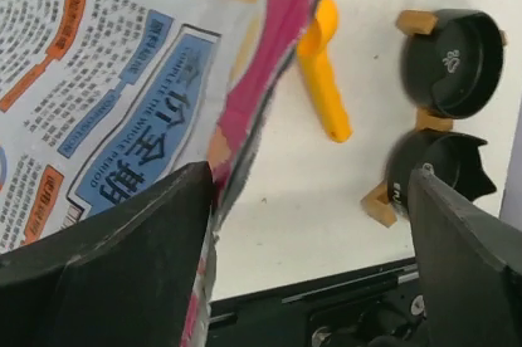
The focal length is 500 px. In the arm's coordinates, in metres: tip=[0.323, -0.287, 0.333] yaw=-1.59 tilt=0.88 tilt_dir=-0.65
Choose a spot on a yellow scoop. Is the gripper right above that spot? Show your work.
Yellow scoop: at (311, 50)
Going straight down, the gripper lands at: (95, 72)
Gap right in the picture ≈ 0.185 m
Gap up in the picture ≈ 0.013 m
Picture right, in the arm's axes = (cos(yaw), sin(yaw)) = (cos(-1.59), sin(-1.59)) = (-0.019, -1.000)
Picture up, in the arm's axes = (-sin(yaw), cos(yaw)) = (1.000, -0.019)
Move = gap right × picture right + gap up × picture up = 0.185 × (-0.019, -1.000) + 0.013 × (1.000, -0.019) = (0.009, -0.185) m
New position = tip + move = (0.323, -0.287) + (0.009, -0.185) = (0.332, -0.472) m
Length of the move = √(0.009² + (-0.185)²) = 0.185 m
Lined up (within 0.02 m)? 0.185 ≥ 0.02, so no
